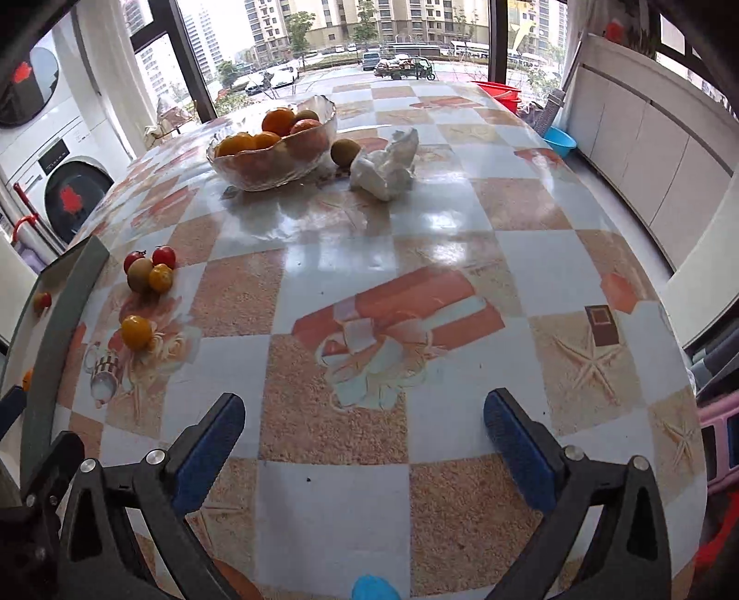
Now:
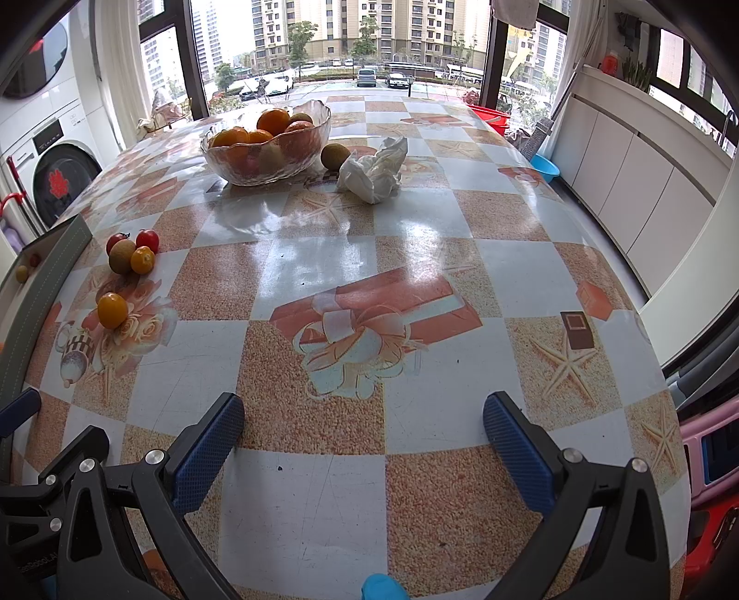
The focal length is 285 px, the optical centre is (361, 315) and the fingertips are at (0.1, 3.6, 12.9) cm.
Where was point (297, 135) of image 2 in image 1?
[303, 135]
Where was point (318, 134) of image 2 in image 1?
[325, 132]
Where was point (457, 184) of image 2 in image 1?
[473, 172]
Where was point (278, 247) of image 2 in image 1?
[295, 254]
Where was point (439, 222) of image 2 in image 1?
[457, 215]
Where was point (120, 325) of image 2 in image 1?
[146, 345]
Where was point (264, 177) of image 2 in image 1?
[274, 180]
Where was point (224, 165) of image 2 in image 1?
[232, 173]
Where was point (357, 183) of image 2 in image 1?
[369, 181]
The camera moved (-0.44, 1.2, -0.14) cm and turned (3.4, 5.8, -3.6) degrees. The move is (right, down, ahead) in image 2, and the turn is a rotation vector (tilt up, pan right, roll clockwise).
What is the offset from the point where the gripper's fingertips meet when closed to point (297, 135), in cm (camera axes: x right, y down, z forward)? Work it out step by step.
Match in image 1: (303, 135)
Lens distortion: too large to triangulate
Depth ~ 18.0 cm
Right of the camera ~ -4.8 cm
Down from the camera ~ -13.7 cm
From the fingertips = (right, down, depth) - fingertips = (-4.8, -13.7, 18.0) - (0.1, 3.6, 12.9) = (-4.9, -17.3, 5.1) cm
Between the fingers? no
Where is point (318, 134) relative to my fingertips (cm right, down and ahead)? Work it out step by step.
Match in image 1: (325, 132)
Lens distortion: large, but it has little effect on this depth
With the camera's turn undone = (325, 132) rotated by (-3.4, -5.8, 3.6) degrees = (308, 150)
Shift in y = 150 - 134 = 16 px
Pixels from centre = 150 - 315 = -165 px
Depth = (focal length * move down - pixels from centre * move ahead) / shift = (285 * 1.2 - (-165) * (-0.14)) / 16 = (342 - 23.1) / 16 = 318.9 / 16 = 19.9 cm
Right of the camera ~ -3.5 cm
Down from the camera ~ -15.0 cm
From the fingertips = (right, down, depth) - fingertips = (-3.5, -15.0, 19.9) - (0.1, 3.6, 12.9) = (-3.6, -18.6, 7.0) cm
Between the fingers? no
